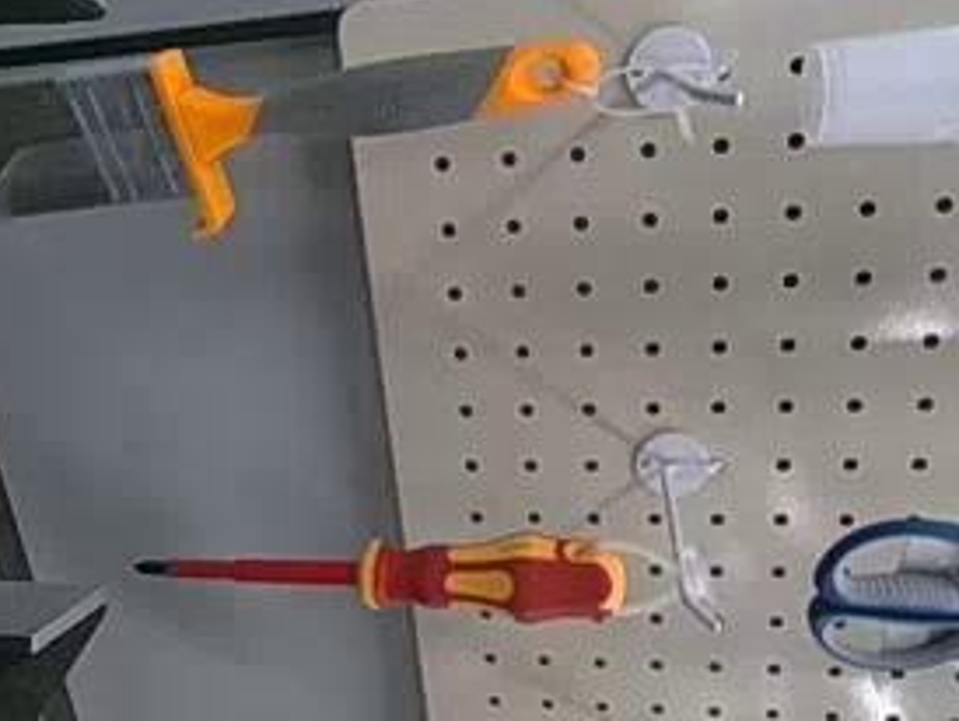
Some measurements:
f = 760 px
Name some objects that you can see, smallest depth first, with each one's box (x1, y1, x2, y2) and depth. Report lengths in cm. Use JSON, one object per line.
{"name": "red yellow screwdriver", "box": [136, 532, 626, 623], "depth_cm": 27.3}
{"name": "white hook", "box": [634, 430, 724, 634], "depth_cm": 34.8}

